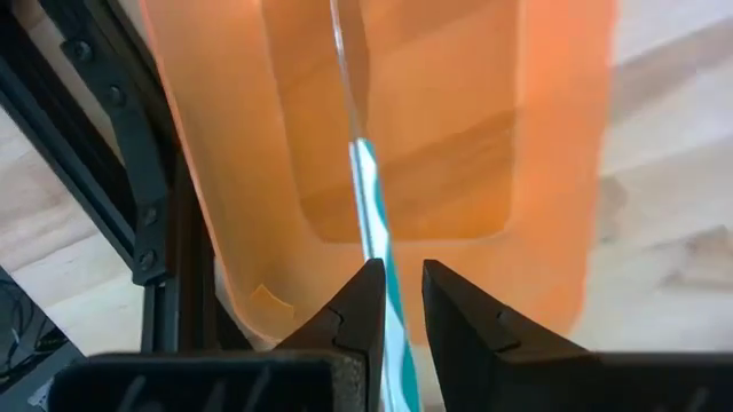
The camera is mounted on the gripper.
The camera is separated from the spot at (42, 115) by 0.181 metres.
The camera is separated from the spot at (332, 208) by 0.201 metres.
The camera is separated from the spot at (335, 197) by 0.198 metres.
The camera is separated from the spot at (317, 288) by 0.216 metres.
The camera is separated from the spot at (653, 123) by 0.162 metres.
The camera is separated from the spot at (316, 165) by 0.192 metres.
